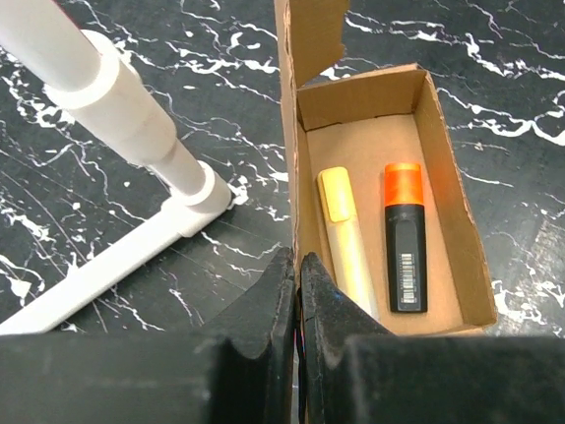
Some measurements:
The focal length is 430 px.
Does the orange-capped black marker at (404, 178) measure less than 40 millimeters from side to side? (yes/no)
Yes
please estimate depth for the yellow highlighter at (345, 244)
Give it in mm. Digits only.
290
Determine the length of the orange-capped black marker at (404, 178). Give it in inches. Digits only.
4.0
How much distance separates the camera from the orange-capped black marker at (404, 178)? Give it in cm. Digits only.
29.8
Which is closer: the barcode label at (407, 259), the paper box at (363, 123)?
barcode label
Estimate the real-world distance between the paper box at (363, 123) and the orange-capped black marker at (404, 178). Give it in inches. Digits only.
2.6
